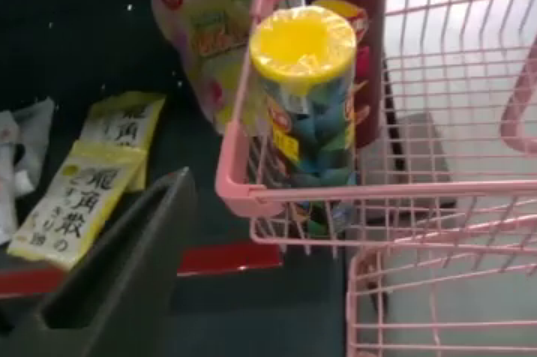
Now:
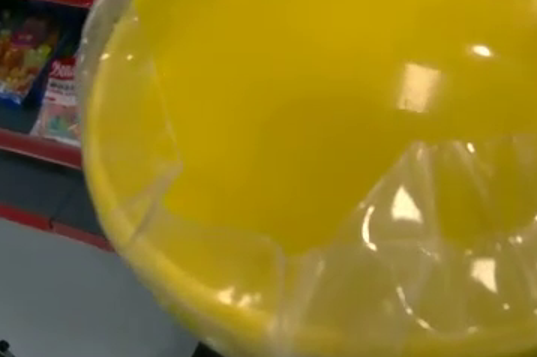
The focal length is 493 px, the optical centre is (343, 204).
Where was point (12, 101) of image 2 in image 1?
out of view
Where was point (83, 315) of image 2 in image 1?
out of view
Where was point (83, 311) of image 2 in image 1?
out of view
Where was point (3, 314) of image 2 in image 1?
out of view
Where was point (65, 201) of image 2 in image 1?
out of view
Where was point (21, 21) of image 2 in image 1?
out of view
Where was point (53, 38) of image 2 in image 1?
out of view
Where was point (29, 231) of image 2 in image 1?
out of view
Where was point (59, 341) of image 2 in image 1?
out of view
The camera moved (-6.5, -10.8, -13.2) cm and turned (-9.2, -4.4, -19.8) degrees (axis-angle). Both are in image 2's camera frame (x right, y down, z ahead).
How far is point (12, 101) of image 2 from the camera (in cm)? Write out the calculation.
Match in image 1: out of view, so can't triangulate
Depth by eye ≈ 87.6 cm
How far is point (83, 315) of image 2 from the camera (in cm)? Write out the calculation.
Match in image 1: out of view, so can't triangulate
Depth by eye ≈ 122.2 cm
